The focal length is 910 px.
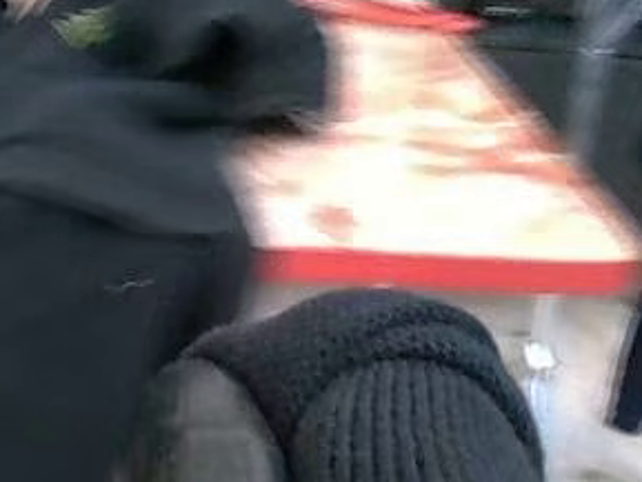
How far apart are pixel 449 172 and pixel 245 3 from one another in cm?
12.4

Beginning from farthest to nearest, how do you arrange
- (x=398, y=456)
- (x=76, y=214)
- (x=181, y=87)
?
(x=181, y=87) → (x=76, y=214) → (x=398, y=456)

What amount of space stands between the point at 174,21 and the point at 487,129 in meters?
0.15

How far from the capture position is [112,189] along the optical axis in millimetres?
295

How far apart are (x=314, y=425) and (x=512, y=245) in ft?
0.88

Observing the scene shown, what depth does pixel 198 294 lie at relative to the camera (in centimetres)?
29.9

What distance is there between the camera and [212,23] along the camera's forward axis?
41.2 cm

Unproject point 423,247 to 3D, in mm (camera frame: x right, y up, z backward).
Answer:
(35, -3, -327)

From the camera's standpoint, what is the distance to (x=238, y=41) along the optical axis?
41.6 cm

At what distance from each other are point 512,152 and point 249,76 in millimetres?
121

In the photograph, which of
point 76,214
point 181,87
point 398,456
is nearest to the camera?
point 398,456

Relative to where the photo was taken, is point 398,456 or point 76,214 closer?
point 398,456

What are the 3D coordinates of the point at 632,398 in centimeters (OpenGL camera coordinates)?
(43.2, -22.4, -129.3)

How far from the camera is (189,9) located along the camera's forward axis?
419mm

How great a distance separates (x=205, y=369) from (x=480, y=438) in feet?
0.09

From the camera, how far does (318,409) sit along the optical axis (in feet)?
0.25

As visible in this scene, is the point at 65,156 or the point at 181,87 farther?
the point at 181,87

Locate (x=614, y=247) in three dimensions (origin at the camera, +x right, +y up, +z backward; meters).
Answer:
(0.103, -0.003, -0.334)

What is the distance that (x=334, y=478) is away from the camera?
0.224 ft

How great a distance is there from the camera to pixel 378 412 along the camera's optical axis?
7.4cm

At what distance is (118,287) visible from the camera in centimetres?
28.7

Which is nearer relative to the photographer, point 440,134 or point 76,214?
point 76,214

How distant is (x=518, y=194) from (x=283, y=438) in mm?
308
